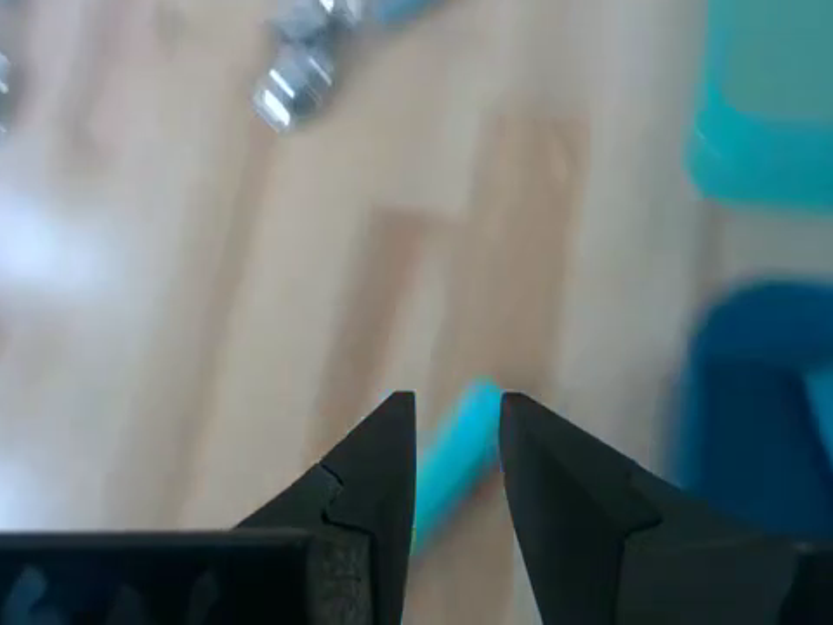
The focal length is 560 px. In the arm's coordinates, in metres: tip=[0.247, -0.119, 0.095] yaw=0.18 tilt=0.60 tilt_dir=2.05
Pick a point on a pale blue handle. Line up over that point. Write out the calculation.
Pale blue handle: pixel (445, 467)
Where the gripper would land: (489, 428)
Offset right in the picture ≈ -0.017 m
Offset up in the picture ≈ -0.013 m
Picture right, in the arm's axes = (cos(yaw), sin(yaw)) = (cos(0.18), sin(0.18)) = (0.984, 0.179)
Picture up, in the arm's axes = (-sin(yaw), cos(yaw)) = (-0.179, 0.984)
Move = offset right × picture right + offset up × picture up = -0.017 × (0.984, 0.179) + (-0.013) × (-0.179, 0.984) = (-0.014, -0.016) m
New position = tip + move = (0.247, -0.119) + (-0.014, -0.016) = (0.233, -0.135) m
Length of the move = √((-0.014)² + (-0.016)²) = 0.021 m
Lined up to begin with (within 0.02 m)? 0.021 ≥ 0.02, so no
